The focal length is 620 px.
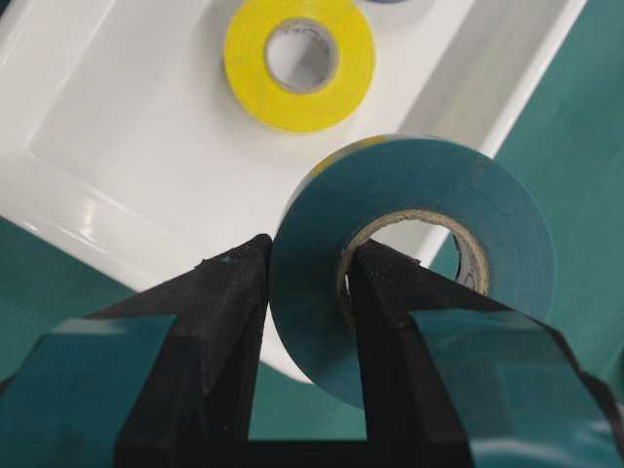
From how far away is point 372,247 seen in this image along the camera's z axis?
0.489 feet

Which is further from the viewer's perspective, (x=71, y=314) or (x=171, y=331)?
(x=71, y=314)

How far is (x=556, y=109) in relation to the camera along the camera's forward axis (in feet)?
1.133

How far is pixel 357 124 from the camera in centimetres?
33.0

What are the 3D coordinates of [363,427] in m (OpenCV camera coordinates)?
(0.034, 0.111, 0.345)

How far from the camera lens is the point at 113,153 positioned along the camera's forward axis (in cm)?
31.4

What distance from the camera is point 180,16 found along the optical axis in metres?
0.314

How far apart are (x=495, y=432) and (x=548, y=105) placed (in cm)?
30.9

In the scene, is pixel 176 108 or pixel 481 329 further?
pixel 176 108

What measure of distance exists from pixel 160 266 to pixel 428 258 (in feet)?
0.423

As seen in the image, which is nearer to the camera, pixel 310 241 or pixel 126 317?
pixel 126 317

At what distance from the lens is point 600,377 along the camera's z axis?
0.361 meters

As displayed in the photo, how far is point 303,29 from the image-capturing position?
12.32 inches

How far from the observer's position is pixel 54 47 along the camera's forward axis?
0.966 ft

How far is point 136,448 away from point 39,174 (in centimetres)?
26.3

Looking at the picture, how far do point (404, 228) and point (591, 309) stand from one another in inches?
5.17

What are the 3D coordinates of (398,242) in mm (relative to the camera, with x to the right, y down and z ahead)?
(48, 7, 314)

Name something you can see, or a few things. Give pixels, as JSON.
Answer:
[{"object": "teal tape roll", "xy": [410, 254]}]
